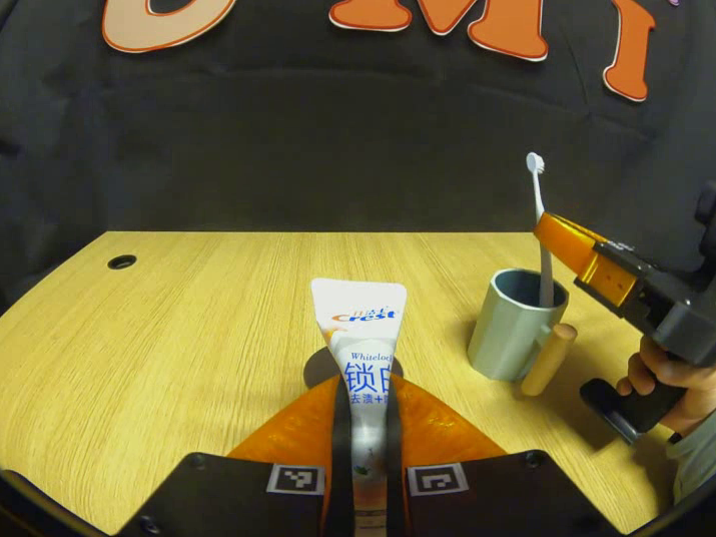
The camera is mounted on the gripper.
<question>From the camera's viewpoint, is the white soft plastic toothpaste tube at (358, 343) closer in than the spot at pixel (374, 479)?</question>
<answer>nope</answer>
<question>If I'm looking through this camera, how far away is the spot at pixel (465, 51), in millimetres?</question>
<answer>approx. 397 millimetres</answer>
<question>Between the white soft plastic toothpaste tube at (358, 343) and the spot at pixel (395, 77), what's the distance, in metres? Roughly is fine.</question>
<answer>approx. 0.48 metres</answer>
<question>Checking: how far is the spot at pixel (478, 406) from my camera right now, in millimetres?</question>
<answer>approx. 278 millimetres</answer>
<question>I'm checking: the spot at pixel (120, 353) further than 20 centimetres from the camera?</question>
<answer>yep</answer>
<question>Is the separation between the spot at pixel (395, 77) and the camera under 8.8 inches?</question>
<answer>nope</answer>
